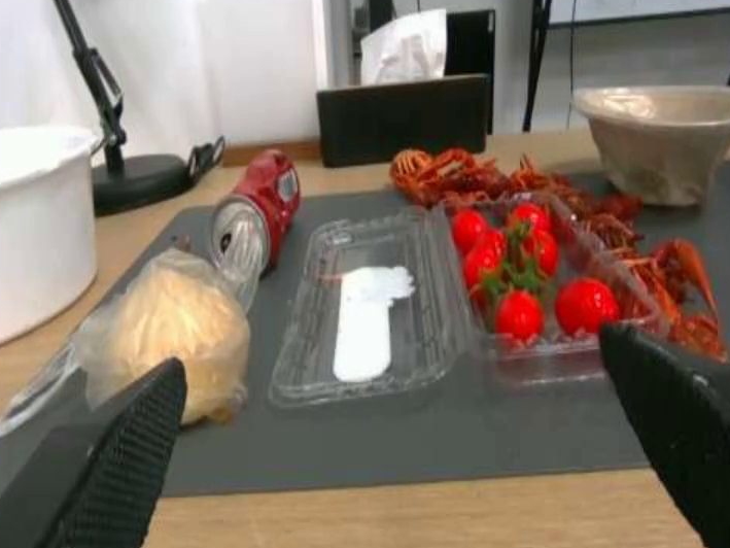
> Estimate the camera's range to the surface at (312, 389). In centimeters, please. Answer in JSON.
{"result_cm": 27}
> Distance from camera to the surface at (549, 327): does it exceed 20 centimetres? Answer in JSON.
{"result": true}
> Which is the far one, the surface at (599, 140) or the surface at (569, 483)? Answer in JSON.
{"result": "surface at (599, 140)"}
> distance from camera to the surface at (63, 483) in centimeters? Answer in JSON.
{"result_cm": 8}
